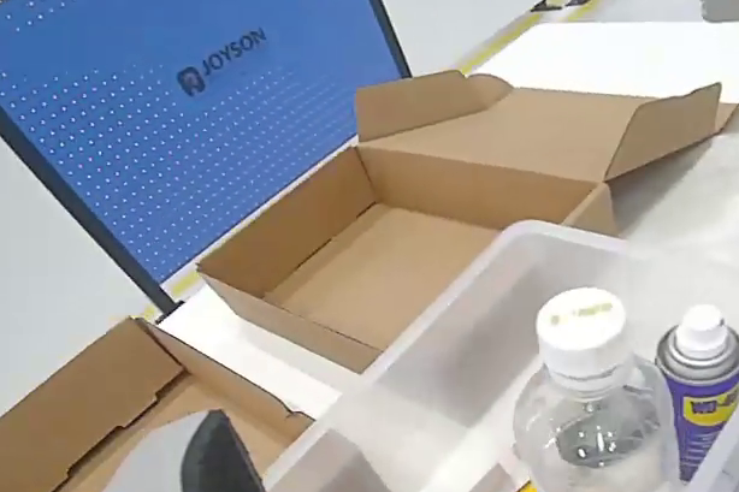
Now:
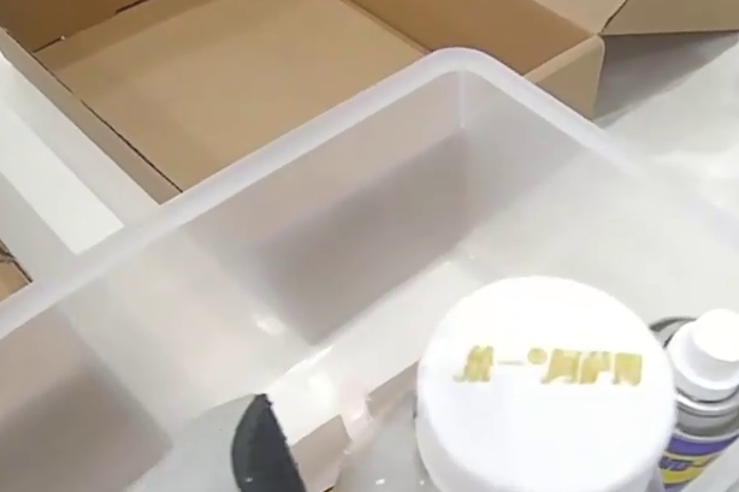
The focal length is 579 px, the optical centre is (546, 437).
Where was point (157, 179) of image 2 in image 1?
[361, 352]
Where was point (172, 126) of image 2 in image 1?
[351, 326]
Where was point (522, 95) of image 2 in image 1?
[565, 235]
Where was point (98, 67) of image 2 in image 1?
[295, 305]
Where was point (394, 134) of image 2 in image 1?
[493, 281]
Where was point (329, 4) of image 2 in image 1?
[425, 221]
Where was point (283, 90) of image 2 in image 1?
[412, 283]
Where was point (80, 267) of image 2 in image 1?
[352, 393]
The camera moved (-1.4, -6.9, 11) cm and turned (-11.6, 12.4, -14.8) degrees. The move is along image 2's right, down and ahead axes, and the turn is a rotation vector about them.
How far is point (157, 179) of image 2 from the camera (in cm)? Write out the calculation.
In image 1: (361, 352)
Lens distortion: too large to triangulate
Depth ≈ 25.0 cm
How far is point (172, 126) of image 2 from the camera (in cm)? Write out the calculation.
In image 1: (351, 326)
Lens distortion: too large to triangulate
Depth ≈ 33.0 cm
